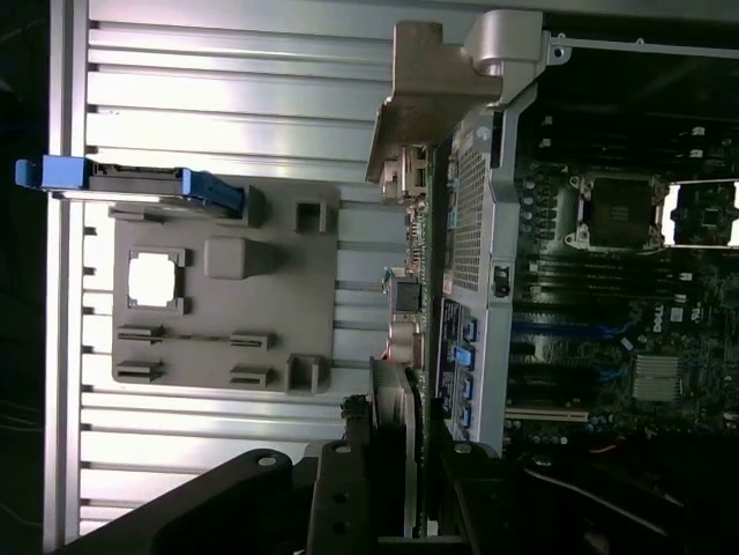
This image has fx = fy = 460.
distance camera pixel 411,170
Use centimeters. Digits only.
13.1
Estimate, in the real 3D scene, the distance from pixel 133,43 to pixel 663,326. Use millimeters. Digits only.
590
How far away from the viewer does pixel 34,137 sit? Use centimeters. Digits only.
129.7
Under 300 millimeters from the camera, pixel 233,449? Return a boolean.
false
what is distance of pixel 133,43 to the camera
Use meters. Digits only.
0.441
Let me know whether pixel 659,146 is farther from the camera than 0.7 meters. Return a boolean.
false
